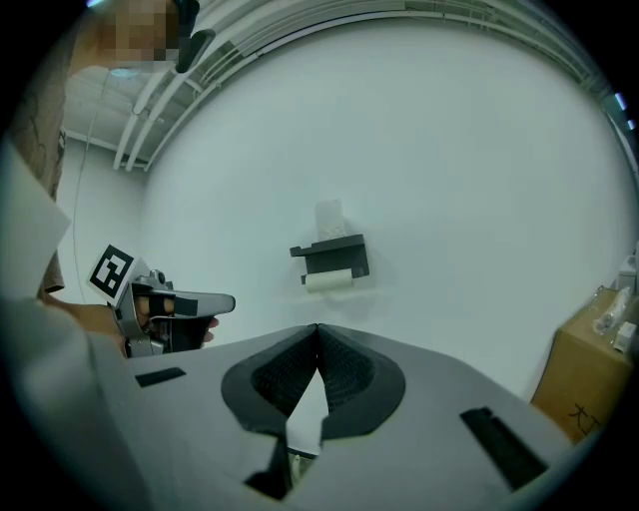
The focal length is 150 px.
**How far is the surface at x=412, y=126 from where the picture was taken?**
The surface at x=412, y=126 sits 340 millimetres from the camera.

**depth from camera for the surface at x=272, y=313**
The range from the camera to the surface at x=272, y=313 is 463 millimetres.

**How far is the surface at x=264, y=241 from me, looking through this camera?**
The camera is separated from the surface at x=264, y=241 by 482 millimetres.

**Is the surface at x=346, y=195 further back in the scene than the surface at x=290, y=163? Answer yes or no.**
No

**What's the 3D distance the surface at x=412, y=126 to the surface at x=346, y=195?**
The real-world distance between the surface at x=412, y=126 and the surface at x=346, y=195 is approximately 319 millimetres.

